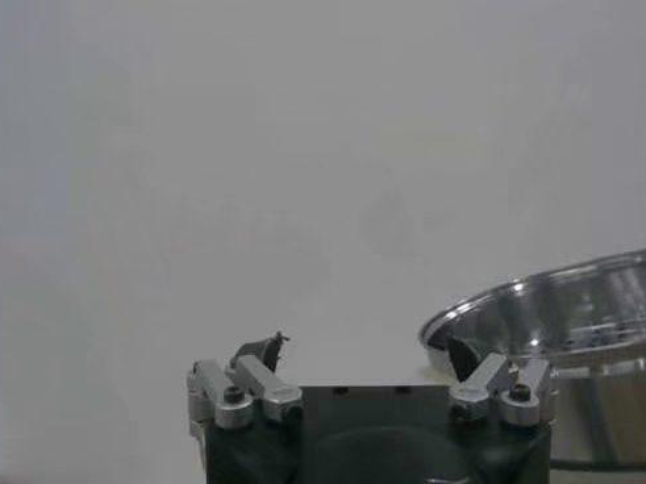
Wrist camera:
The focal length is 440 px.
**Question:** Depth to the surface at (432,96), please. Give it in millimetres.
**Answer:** Roughly 662 mm.

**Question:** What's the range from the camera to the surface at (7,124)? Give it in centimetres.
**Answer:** Roughly 57.4 cm.

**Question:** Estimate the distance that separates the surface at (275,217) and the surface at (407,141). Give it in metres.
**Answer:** Roughly 0.232 m.

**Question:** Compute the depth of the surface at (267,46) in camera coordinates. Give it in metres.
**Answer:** Roughly 0.613 m.

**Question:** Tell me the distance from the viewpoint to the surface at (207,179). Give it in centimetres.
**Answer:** Roughly 61.9 cm.

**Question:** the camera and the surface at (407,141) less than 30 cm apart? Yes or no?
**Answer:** No.

